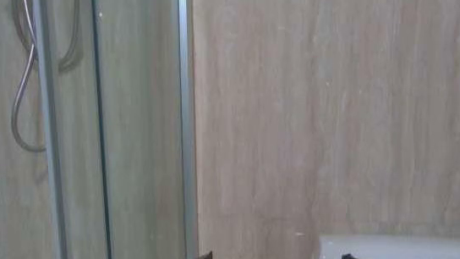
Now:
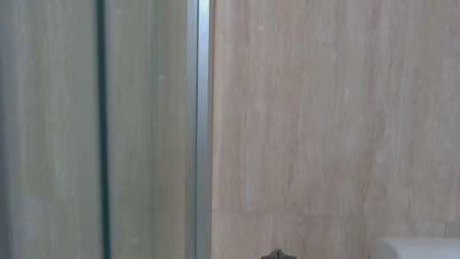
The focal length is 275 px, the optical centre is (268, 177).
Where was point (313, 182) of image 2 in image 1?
[271, 193]
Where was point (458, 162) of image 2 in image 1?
[387, 175]
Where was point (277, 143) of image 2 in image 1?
[244, 165]
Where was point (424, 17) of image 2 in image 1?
[352, 64]
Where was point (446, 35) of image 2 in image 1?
[371, 76]
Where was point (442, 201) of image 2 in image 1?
[375, 205]
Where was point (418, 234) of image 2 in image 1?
[357, 231]
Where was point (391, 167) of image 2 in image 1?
[331, 180]
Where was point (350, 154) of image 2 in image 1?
[299, 171]
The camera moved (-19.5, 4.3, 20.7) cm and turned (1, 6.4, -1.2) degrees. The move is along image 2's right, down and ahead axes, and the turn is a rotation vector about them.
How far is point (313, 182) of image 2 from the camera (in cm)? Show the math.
Same point in image 1: (271, 193)
Lens distortion: small
Without the rotation = (271, 193) rotated by (-1, -6.4, 1.2) degrees = (240, 198)
Shift in x = 240 - 313 = -73 px
Pixels from centre = 240 - 268 = -28 px
Depth = (focal length * move right - pixels from centre * move ahead) / shift = (275 * (-19.5) - (-28) * 20.7) / (-73) = (-5362.5 - (-579.6)) / (-73) = -4782.9 / (-73) = 65.5 cm
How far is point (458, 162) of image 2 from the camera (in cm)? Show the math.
Same point in image 1: (387, 175)
Lens distortion: small
Without the rotation = (387, 175) rotated by (-1, -6.4, 1.2) degrees = (352, 182)
Shift in x = 352 - 458 = -106 px
Pixels from centre = 352 - 268 = 84 px
Depth = (focal length * move right - pixels from centre * move ahead) / shift = (275 * (-19.5) - 84 * 20.7) / (-106) = (-5362.5 - 1738.8) / (-106) = -7101.3 / (-106) = 67.0 cm
